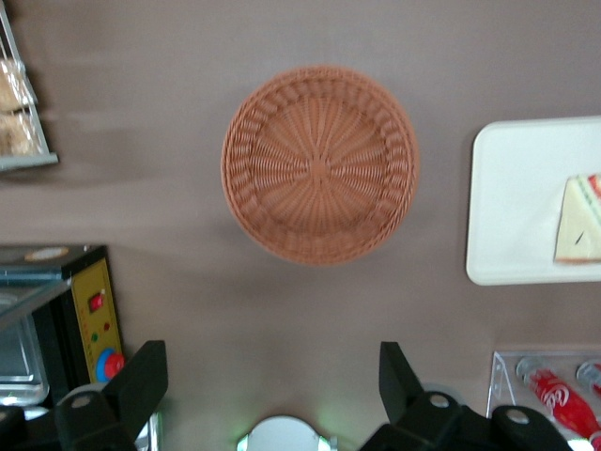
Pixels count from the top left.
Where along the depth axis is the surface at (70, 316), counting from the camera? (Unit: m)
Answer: 0.548 m.
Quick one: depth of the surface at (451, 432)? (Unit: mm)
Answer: 93 mm.
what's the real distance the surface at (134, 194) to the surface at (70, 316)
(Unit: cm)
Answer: 21.4 cm.
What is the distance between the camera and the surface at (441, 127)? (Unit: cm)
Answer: 56.8 cm.
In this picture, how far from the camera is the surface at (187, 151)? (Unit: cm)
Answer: 59.8 cm.
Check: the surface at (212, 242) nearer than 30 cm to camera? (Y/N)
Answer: N.
